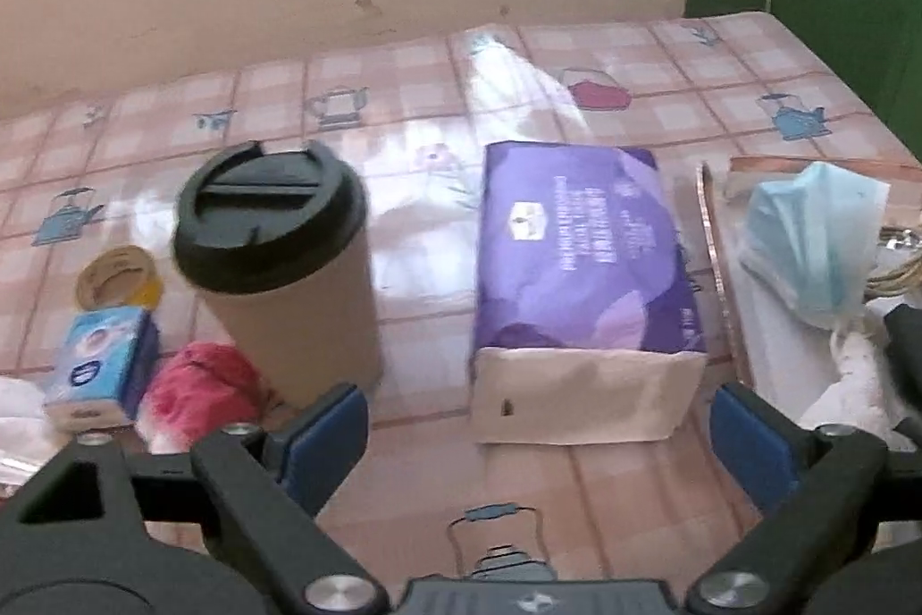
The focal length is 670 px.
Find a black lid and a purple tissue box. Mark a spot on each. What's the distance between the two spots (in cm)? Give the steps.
Black lid: pixel (263, 218), depth: about 24.6 cm
Purple tissue box: pixel (585, 295), depth: about 28.3 cm
Offset across the image: about 13.1 cm
Depth offset = 28.3 - 24.6 = 3.7 cm
Distance = sqrt(offset across the image^2 + depth offset^2) = sqrt(13.1^2 + 3.7^2) = 13.6 cm
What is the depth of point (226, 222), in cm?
24.4
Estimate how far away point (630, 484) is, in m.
0.302
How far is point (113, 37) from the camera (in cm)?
100.2
